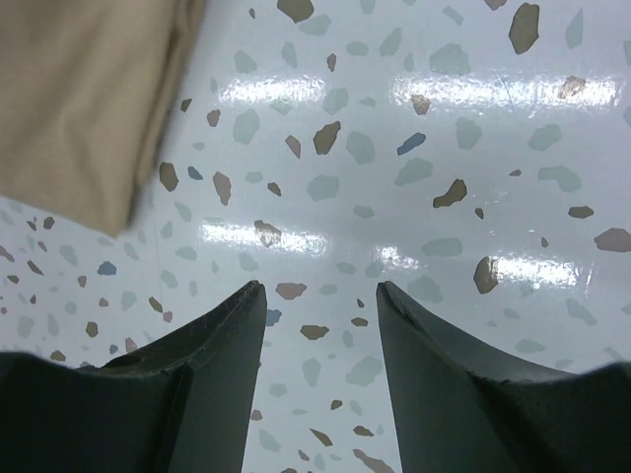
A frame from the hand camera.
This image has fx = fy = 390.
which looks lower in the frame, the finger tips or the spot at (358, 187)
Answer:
The finger tips.
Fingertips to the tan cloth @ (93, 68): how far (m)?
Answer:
0.20 m.
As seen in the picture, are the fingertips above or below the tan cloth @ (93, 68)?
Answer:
Below.
